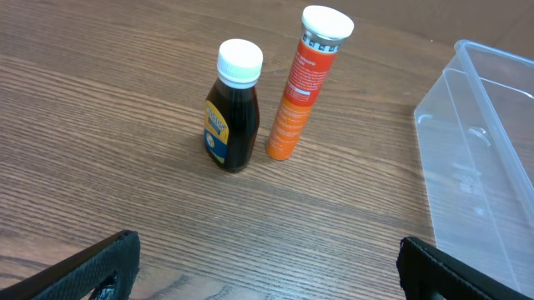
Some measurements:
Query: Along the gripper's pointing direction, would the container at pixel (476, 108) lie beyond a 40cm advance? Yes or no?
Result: no
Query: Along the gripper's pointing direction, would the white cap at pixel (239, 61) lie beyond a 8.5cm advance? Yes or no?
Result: yes
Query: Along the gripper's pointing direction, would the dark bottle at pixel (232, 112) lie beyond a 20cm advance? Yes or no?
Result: no
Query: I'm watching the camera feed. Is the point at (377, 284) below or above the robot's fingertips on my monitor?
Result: below
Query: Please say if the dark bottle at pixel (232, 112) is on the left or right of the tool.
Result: left
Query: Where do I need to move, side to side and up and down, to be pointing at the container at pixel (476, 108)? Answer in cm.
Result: 18.6cm right / 0.1cm up
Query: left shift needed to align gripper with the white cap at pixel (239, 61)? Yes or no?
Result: yes
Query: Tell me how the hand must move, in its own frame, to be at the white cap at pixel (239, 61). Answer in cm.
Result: 1.7cm left / 4.8cm up / 10.9cm forward
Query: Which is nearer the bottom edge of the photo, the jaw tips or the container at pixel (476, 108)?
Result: the jaw tips
